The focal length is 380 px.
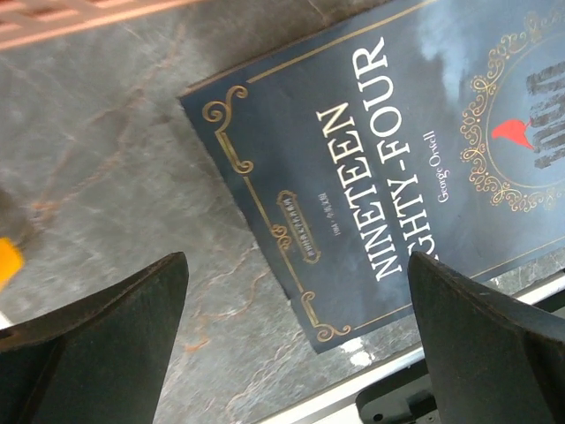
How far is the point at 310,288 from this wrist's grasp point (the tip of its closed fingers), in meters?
0.047

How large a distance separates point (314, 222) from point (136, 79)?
0.321 ft

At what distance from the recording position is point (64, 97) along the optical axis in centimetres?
16.4

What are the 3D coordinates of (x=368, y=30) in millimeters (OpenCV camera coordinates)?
(31, -66, 137)

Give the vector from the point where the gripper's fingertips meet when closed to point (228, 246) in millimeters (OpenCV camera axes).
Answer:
(-33, -2, 43)

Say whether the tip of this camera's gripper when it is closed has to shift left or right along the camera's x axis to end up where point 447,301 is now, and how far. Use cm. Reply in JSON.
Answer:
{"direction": "right", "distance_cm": 4.1}

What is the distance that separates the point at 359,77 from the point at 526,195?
0.103m

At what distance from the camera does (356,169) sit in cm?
16.1

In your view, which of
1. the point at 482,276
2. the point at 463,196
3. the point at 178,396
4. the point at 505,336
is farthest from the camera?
the point at 178,396

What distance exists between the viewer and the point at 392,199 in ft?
0.554

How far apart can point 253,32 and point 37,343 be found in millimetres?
138

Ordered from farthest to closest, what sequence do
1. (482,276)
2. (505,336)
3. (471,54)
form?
(482,276)
(471,54)
(505,336)

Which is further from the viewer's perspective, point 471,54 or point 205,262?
point 205,262

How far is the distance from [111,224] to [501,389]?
168 millimetres

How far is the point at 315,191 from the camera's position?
0.166m

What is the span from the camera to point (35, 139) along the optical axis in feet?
0.554

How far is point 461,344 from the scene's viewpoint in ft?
0.321

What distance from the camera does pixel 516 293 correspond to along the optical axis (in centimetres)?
21.7

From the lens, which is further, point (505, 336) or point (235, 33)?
point (235, 33)

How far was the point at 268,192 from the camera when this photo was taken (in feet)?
0.564

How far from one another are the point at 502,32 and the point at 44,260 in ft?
0.737

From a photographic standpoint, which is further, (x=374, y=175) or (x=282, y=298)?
(x=282, y=298)

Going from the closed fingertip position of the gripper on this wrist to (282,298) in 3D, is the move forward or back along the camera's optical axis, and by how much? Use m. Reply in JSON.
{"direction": "forward", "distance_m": 0.055}

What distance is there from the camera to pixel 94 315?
88mm

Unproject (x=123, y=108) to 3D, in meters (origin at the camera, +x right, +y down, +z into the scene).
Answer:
(-0.068, -0.045, 0.167)

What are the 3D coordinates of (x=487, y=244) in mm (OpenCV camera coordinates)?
(103, 16, 185)

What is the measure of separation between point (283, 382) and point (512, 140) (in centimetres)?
17.6
